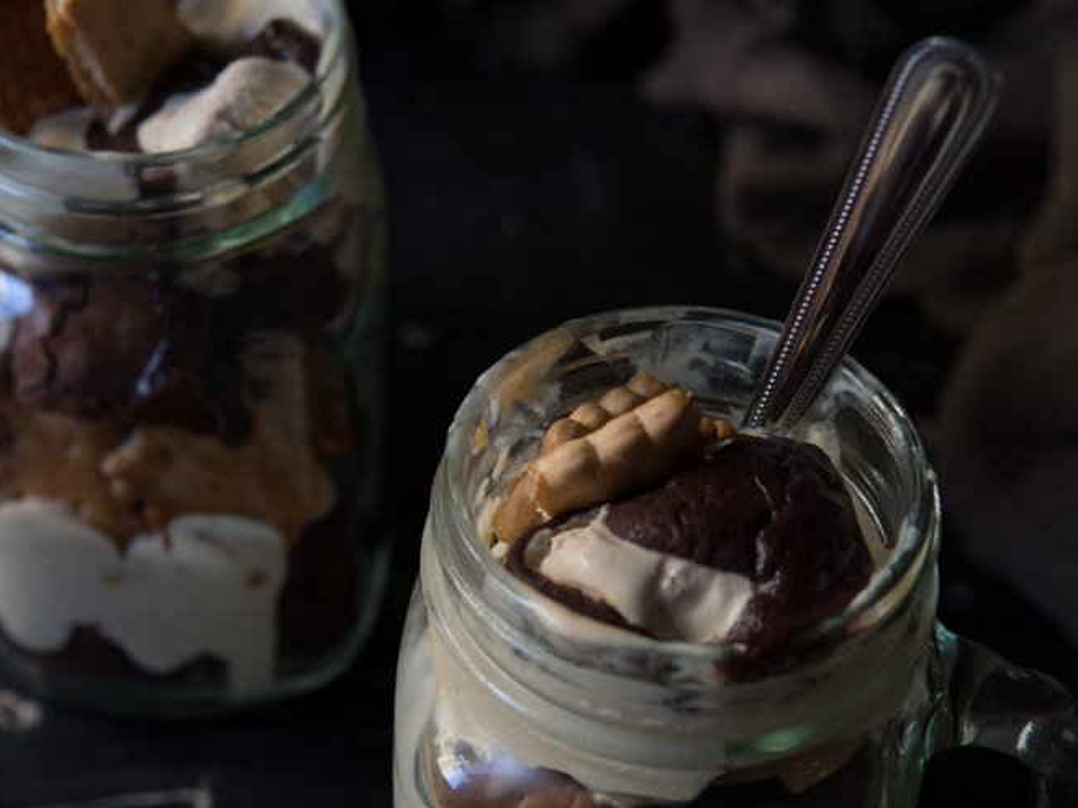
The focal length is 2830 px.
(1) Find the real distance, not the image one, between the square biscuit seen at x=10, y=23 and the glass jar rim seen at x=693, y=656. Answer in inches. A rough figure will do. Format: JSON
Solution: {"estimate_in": 7}
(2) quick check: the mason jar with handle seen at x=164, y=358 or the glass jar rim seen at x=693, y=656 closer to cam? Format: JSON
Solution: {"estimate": "glass jar rim"}
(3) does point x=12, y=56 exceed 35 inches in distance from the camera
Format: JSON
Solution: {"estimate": false}
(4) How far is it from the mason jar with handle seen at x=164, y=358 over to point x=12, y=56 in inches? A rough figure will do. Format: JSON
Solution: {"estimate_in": 2}
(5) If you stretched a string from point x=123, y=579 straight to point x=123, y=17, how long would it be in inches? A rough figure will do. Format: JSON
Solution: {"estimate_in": 4}
